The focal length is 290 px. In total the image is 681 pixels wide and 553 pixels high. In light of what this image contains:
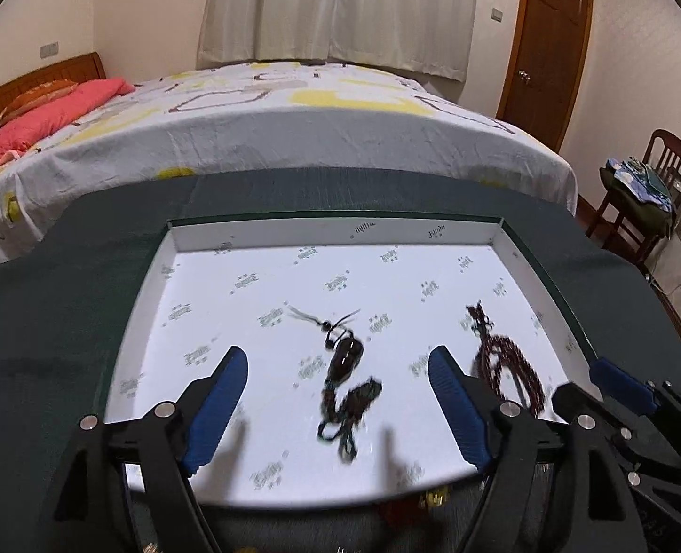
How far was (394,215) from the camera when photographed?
0.252 metres

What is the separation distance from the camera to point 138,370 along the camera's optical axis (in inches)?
5.97

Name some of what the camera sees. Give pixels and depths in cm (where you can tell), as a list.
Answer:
- shallow white box (339, 234): 25.4 cm
- bed (292, 129): 40.3 cm
- chair (649, 216)
- coiled dark red bead necklace (503, 364)
- dark pendant (346, 354): 17.2 cm

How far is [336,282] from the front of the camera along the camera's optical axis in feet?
0.749

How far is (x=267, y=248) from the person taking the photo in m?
0.249

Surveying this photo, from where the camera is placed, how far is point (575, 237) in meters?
0.350

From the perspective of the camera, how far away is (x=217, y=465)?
123mm

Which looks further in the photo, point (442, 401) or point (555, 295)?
point (555, 295)

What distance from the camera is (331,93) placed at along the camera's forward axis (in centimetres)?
51.3

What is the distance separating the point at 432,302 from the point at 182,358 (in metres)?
0.189

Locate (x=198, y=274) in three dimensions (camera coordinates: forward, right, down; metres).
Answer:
(0.222, -0.118, -0.001)

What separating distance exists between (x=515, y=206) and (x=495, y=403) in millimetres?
425

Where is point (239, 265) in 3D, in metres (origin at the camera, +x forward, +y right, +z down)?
(0.232, -0.084, -0.009)

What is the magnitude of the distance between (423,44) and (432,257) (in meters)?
1.744

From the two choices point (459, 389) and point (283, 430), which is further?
point (283, 430)

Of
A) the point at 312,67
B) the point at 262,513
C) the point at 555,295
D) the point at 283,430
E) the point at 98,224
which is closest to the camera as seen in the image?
the point at 262,513

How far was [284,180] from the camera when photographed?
0.381 metres

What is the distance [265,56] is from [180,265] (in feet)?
5.422
